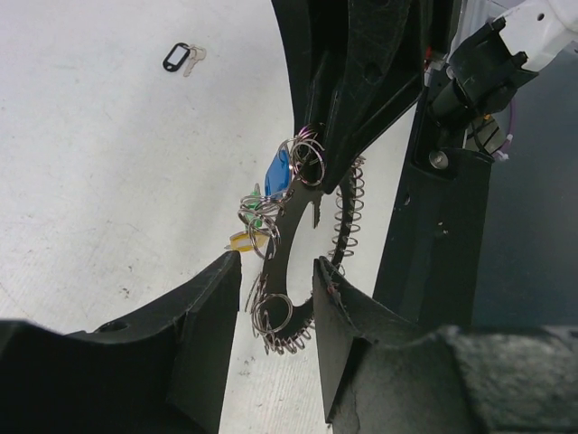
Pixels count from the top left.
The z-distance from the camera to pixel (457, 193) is 50 cm.
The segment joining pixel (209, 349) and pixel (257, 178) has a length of 36 cm.
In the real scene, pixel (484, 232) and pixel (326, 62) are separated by 42 cm, point to point.
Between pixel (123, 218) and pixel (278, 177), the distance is 27 cm.
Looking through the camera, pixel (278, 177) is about 19 cm away.
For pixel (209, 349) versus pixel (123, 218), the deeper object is pixel (123, 218).
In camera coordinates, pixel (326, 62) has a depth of 17 cm.
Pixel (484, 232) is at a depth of 49 cm.
